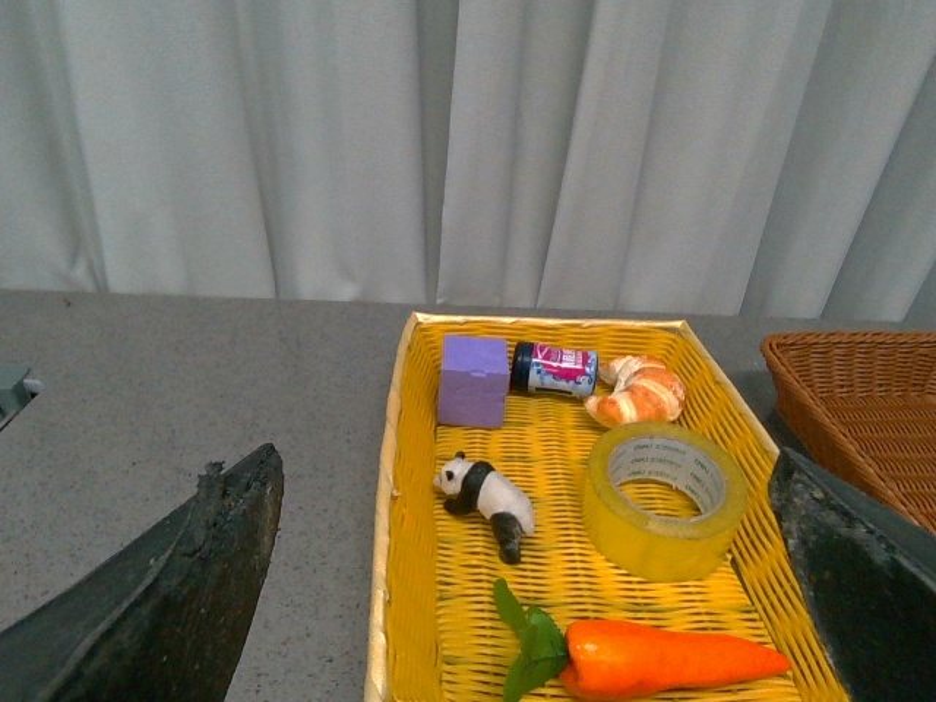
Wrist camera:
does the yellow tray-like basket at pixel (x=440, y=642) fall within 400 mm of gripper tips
yes
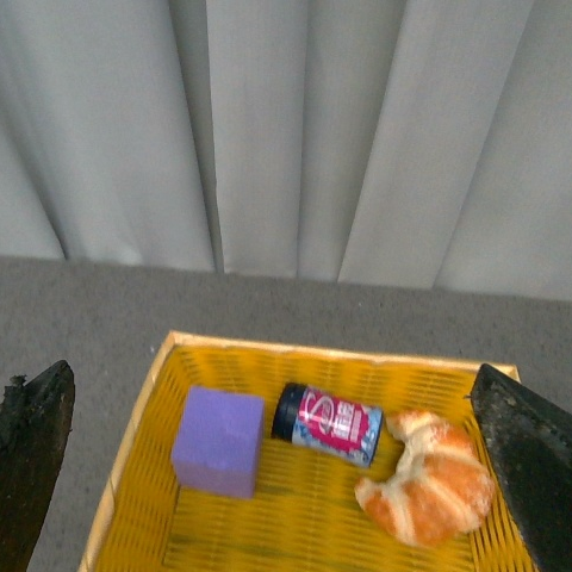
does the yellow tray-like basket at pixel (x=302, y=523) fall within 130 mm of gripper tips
no
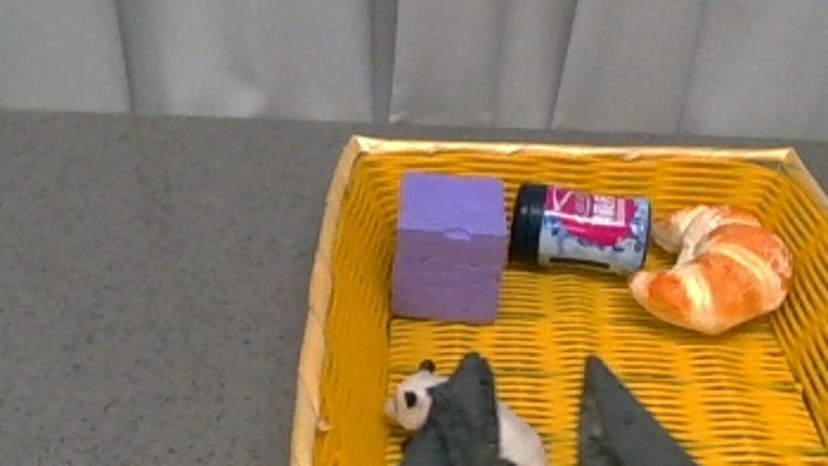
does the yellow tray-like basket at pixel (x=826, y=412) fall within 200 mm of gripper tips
no
